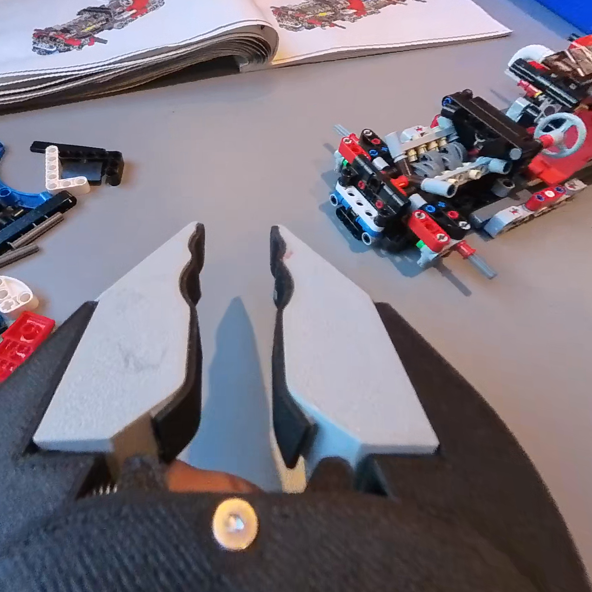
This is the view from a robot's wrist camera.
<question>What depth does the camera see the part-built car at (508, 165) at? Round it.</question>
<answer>Maybe 21 cm.</answer>
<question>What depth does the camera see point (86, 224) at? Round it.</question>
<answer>Maybe 20 cm.</answer>
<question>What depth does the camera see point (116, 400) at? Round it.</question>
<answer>Maybe 7 cm.</answer>
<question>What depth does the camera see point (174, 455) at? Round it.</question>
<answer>Maybe 8 cm.</answer>
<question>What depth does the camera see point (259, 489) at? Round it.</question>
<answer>Maybe 15 cm.</answer>
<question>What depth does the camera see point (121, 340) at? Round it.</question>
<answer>Maybe 8 cm.</answer>
